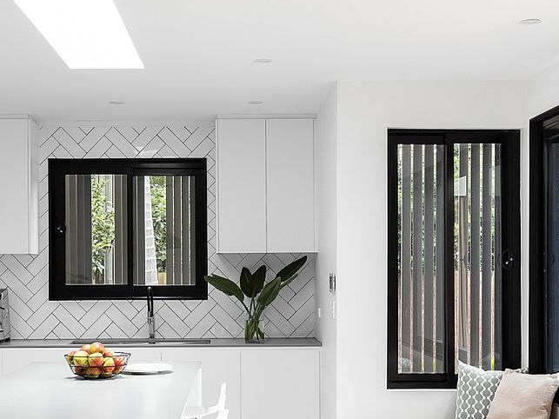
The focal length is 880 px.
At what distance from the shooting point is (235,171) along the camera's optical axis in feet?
21.2

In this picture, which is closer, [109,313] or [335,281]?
[335,281]

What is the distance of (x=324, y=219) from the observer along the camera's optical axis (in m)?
5.93

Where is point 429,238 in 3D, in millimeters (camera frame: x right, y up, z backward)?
(910, -182, -5375)

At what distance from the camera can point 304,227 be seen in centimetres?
645

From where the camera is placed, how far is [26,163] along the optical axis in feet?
21.0

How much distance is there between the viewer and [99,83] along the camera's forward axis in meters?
5.38

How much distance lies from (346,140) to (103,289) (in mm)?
2537

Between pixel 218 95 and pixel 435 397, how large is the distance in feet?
7.72

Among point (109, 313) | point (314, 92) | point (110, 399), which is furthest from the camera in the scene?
point (109, 313)

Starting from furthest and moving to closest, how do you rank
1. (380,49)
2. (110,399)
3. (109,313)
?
(109,313)
(380,49)
(110,399)

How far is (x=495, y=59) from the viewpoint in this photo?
489 cm

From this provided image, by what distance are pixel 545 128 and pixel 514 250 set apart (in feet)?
2.45

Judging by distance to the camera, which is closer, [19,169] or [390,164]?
[390,164]

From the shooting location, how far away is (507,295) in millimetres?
5313

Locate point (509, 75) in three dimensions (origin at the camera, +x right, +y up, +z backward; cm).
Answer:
(135, 79, -529)

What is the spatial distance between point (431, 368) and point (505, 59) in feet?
6.09

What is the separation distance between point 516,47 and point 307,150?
7.10 ft

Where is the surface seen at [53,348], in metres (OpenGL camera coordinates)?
(-1.63, -1.00, -6.26)

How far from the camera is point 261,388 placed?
6170 mm

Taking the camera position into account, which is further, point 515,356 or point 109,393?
point 515,356

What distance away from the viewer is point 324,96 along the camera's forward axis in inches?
227

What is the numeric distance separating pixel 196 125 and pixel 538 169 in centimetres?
277
